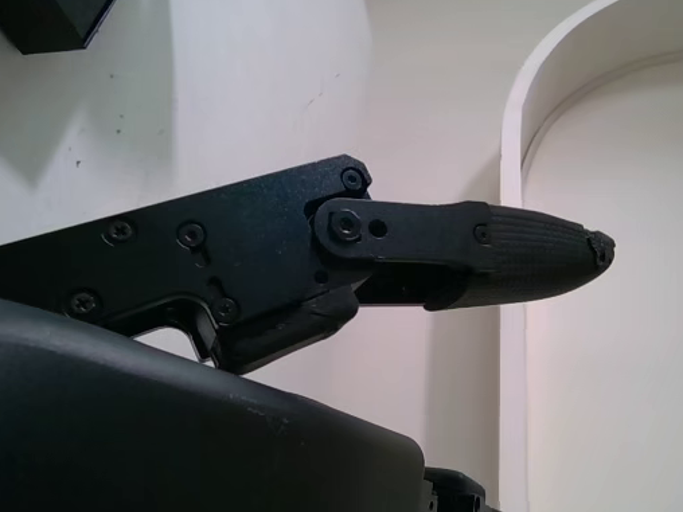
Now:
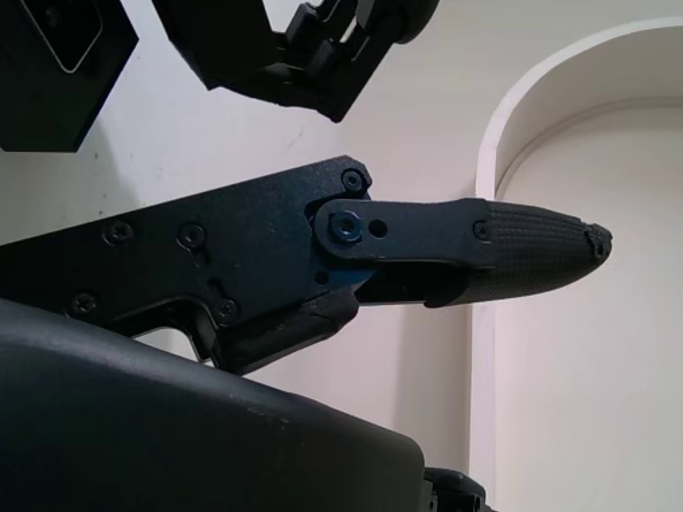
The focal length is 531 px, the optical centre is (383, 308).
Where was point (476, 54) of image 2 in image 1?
[501, 24]
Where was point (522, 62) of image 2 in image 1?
[548, 28]
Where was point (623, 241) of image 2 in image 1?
[658, 199]
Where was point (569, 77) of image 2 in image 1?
[595, 35]
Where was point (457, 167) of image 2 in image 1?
[485, 136]
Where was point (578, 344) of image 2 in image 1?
[614, 304]
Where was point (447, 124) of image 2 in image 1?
[473, 95]
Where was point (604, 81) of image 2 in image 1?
[633, 38]
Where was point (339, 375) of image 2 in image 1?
[371, 344]
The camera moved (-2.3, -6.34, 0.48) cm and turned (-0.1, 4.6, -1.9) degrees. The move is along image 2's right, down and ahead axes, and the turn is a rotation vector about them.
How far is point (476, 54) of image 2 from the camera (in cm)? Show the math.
In image 1: (501, 24)
Lens distortion: small
Corrected for the turn = (501, 24) rotated by (0.1, -4.6, 1.9) degrees = (466, 30)
Shift in y = 30 - 54 = -24 px
Pixels from centre = 30 - 308 = -278 px
Depth = (focal length · move down - pixels from centre · move ahead) / shift = (531 · (-6.34) - (-278) · 0.48) / (-24) = (-3366.54 - (-133.44)) / (-24) = -3233.1 / (-24) = 134.7 cm
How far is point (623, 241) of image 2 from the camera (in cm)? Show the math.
In image 1: (658, 199)
Lens distortion: small
Corrected for the turn = (658, 199) rotated by (0.1, -4.6, 1.9) degrees = (609, 210)
Shift in y = 210 - 241 = -31 px
Pixels from centre = 210 - 308 = -98 px
Depth = (focal length · move down - pixels from centre · move ahead) / shift = (531 · (-6.34) - (-98) · 0.48) / (-31) = (-3366.54 - (-47.04)) / (-31) = -3319.5 / (-31) = 107.1 cm
